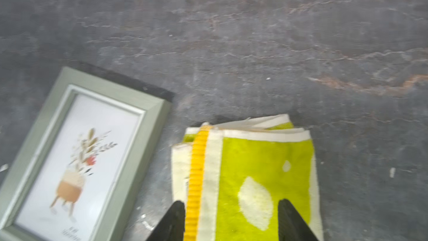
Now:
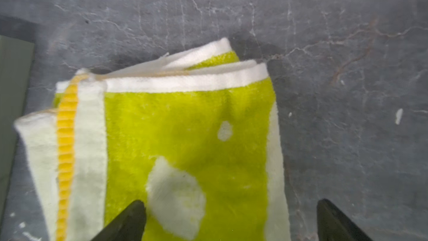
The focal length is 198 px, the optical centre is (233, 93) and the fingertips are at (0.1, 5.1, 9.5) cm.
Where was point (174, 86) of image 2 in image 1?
[262, 137]
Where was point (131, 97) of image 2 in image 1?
[237, 140]
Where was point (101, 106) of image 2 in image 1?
[220, 143]
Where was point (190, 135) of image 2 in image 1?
[267, 165]
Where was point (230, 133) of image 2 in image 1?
[289, 168]
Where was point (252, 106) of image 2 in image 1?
[302, 154]
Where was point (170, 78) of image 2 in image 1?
[261, 133]
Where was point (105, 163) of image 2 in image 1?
[218, 176]
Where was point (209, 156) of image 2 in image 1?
[276, 179]
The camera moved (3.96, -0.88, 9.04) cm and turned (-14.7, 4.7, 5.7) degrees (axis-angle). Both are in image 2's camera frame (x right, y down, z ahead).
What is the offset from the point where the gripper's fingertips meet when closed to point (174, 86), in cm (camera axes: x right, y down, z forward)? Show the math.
In image 1: (262, 137)
Lens distortion: small
With the camera's turn undone = (262, 137) rotated by (14.7, -4.7, -5.7) degrees = (247, 83)
Shift in x = 247 - 174 = 73 px
Pixels from centre = 247 - 233 = 14 px
Depth = (focal length · move right - pixels from centre · move ahead) / shift = (198 · 3.96 - 14 · 9.04) / 73 = (784.08 - 126.56) / 73 = 657.52 / 73 = 9.0 cm
Right of the camera = (x - centre x) · depth / focal length = (174 - 233) · 9.0 / 198 = -2.7 cm
Down from the camera = (y - centre y) · depth / focal length = (86 - 93) · 9.0 / 198 = -0.3 cm
From the fingertips = (right, down, depth) - fingertips = (-2.7, -0.3, 9.0) - (0.1, 5.1, 9.5) = (-2.8, -5.4, -0.5) cm
Between the fingers? no
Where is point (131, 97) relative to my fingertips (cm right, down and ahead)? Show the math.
In image 1: (237, 140)
Lens distortion: small
With the camera's turn undone = (237, 140) rotated by (14.7, -4.7, -5.7) degrees = (223, 89)
Shift in x = 223 - 131 = 92 px
Pixels from centre = 223 - 233 = -10 px
Depth = (focal length · move right - pixels from centre · move ahead) / shift = (198 · 3.96 - (-10) · 9.04) / 92 = (784.08 - (-90.4)) / 92 = 874.48 / 92 = 9.5 cm
Right of the camera = (x - centre x) · depth / focal length = (131 - 233) · 9.5 / 198 = -4.9 cm
Down from the camera = (y - centre y) · depth / focal length = (97 - 93) · 9.5 / 198 = 0.2 cm
From the fingertips = (right, down, depth) - fingertips = (-4.9, 0.2, 9.5) - (0.1, 5.1, 9.5) = (-5.0, -4.9, 0.0) cm
Between the fingers? no
